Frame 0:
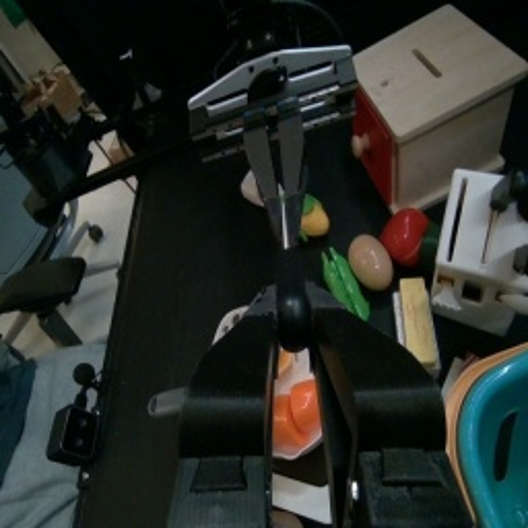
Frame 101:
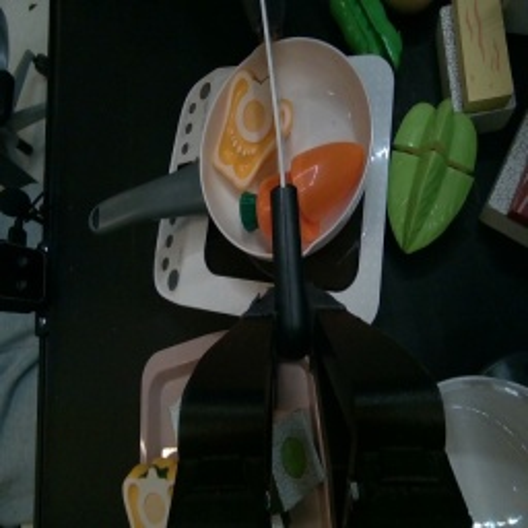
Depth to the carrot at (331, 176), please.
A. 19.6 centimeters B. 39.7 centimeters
A

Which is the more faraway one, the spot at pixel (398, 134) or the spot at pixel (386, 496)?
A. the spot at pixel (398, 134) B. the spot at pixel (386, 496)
A

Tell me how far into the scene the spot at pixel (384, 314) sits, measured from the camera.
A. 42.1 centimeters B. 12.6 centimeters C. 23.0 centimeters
C

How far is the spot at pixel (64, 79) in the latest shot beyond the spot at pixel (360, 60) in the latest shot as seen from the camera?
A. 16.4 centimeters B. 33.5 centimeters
A

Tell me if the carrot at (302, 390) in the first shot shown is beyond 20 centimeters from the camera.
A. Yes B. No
A

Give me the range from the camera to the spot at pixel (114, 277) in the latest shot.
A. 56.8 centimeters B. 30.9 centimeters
B

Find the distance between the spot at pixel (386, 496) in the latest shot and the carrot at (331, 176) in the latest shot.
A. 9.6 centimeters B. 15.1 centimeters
B

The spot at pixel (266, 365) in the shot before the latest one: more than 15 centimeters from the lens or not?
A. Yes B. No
B

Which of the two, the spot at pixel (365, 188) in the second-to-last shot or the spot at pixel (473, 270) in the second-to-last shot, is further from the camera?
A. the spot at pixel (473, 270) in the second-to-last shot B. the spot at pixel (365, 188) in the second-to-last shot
B

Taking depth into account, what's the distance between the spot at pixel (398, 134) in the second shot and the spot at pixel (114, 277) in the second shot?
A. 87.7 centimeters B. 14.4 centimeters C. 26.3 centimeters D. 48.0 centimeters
C

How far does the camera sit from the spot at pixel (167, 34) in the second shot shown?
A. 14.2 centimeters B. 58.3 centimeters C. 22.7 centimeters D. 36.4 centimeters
D

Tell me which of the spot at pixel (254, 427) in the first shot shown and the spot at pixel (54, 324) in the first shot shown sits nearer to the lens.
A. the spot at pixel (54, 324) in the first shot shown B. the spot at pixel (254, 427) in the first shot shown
B

